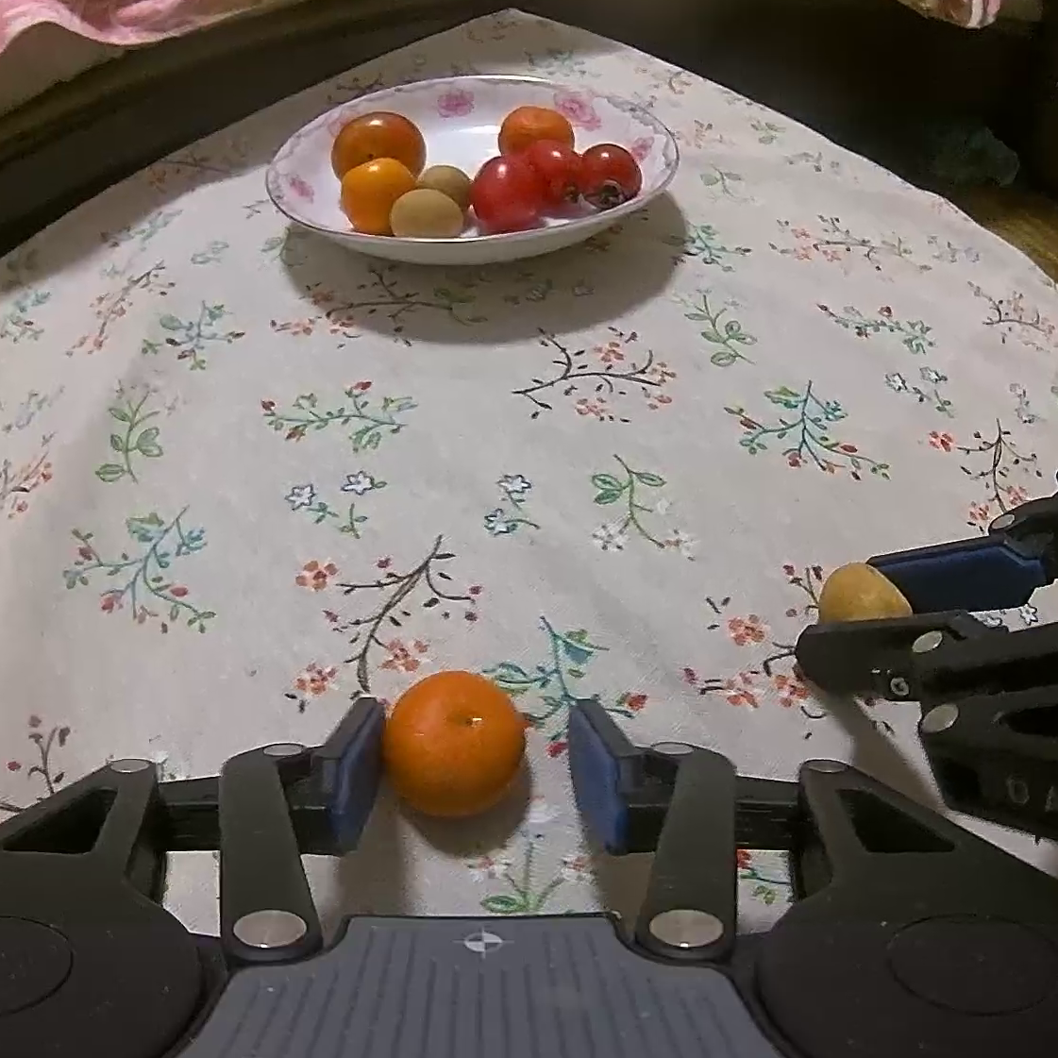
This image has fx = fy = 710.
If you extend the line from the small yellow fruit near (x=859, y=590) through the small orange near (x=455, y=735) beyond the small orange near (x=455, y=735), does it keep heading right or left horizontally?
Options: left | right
left
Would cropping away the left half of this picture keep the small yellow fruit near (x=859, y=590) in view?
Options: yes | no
yes
